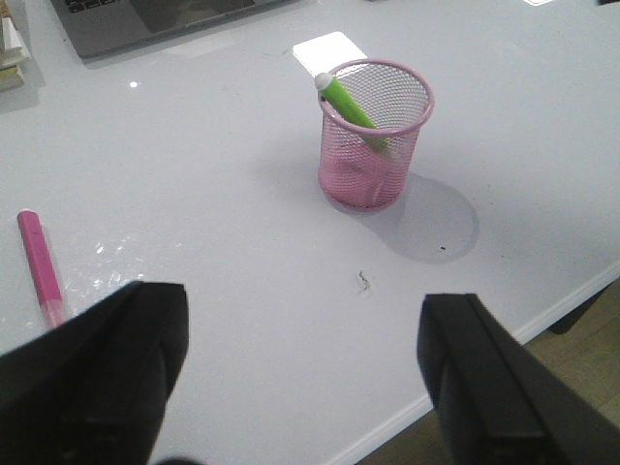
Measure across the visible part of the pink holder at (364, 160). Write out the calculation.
Actual size ≈ 12.3 cm
Edge pixels: (339, 202), (390, 62)
Apparent size = √((390 - 339)² + (202 - 62)²) = 149 px
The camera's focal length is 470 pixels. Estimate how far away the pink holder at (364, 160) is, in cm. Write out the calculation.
Distance = focal length × actual size / apparent size = 470 × 12.3 / 149 = 38.8 cm
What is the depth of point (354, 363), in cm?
34.1
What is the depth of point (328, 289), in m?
0.375
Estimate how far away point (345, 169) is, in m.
0.384
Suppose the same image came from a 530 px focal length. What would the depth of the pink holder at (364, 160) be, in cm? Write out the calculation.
Distance = focal length × actual size / apparent size = 530 × 12.3 / 149 = 43.8 cm
